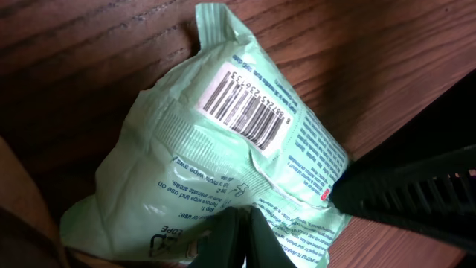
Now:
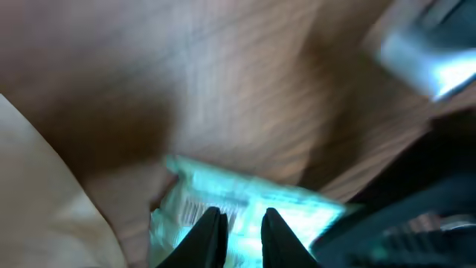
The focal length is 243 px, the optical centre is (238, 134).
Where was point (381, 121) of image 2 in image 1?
[380, 32]
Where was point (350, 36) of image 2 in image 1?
out of view
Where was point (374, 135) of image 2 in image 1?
[370, 51]
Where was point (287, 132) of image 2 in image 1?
[266, 29]
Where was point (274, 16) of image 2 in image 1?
out of view
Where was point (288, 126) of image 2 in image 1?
[268, 19]
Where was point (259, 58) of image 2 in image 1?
out of view
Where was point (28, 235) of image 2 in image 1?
out of view
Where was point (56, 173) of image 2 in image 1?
out of view
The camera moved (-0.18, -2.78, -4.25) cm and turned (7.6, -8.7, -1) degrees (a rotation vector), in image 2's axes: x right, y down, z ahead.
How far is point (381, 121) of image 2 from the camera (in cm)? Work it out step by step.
Same point in image 1: (380, 32)
Lens distortion: small
With the camera's turn undone = (380, 32) rotated by (-7.6, 8.7, 1) degrees = (428, 62)
Disparity in y = 62 - 121 = -59 px
Pixels from centre = 62 - 134 = -72 px
Depth = (focal length * move down - pixels from centre * move ahead) / disparity = (243 * (-2.78) - (-72) * (-4.25)) / (-59) = (-675.54 - 306) / (-59) = -981.54 / (-59) = 16.6 cm
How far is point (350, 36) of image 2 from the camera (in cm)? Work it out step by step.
Same point in image 1: out of view, so can't triangulate
Depth: about 14.5 cm
